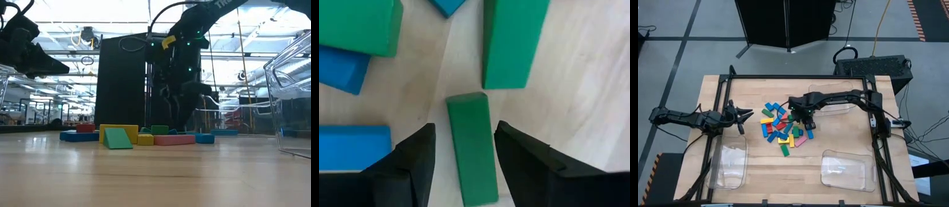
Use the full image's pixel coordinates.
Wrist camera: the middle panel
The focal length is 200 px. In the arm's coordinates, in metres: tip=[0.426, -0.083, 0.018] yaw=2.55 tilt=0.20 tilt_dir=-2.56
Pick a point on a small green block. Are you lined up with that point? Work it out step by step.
Small green block: at (472, 146)
Spot straight below the gripper: (464, 125)
Gap right in the image ≈ 0.006 m
Gap up in the image ≈ -0.014 m
Image right, in the arm's axes = (cos(yaw), sin(yaw)) = (cos(2.55), sin(2.55)) = (-0.830, 0.558)
Image up, in the arm's axes = (-sin(yaw), cos(yaw)) = (-0.558, -0.830)
Move = gap right × image right + gap up × image up = 0.006 × (-0.830, 0.558) + (-0.014) × (-0.558, -0.830) = (0.003, 0.015) m
Target = tip + move = (0.426, -0.083) + (0.003, 0.015) = (0.429, -0.068) m
Distance to move = √(0.003² + 0.015²) = 0.015 m
Lined up (within 0.02 m)? 0.015 < 0.02, so yes
